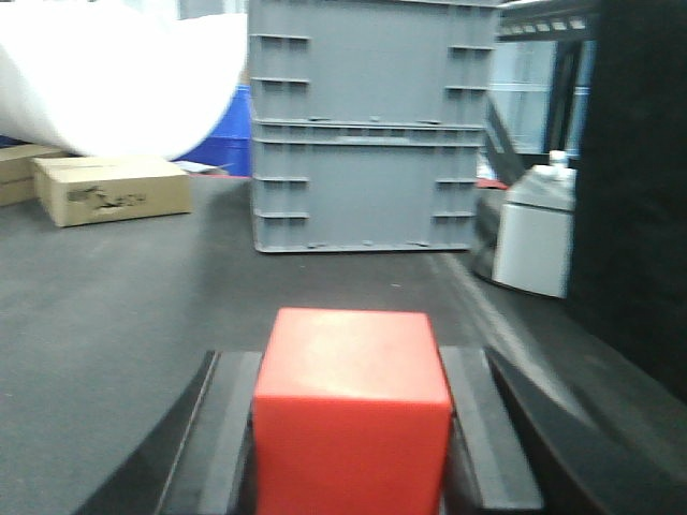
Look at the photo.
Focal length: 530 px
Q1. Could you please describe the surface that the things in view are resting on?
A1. They are resting on a dark, flat surface that looks like a black tabletop.

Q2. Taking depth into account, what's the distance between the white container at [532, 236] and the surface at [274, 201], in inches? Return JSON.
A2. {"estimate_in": 15.8}

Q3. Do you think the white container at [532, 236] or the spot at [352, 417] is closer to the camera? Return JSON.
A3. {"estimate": "spot at [352, 417]"}

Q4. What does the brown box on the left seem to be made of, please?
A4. It seems to be cardboard.

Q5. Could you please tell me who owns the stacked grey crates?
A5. Sorry, the photo doesn't show who owns the grey crates.

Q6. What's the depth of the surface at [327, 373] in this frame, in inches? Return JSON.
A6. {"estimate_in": 3.8}

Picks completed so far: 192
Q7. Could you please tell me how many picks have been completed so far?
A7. 192 picks.

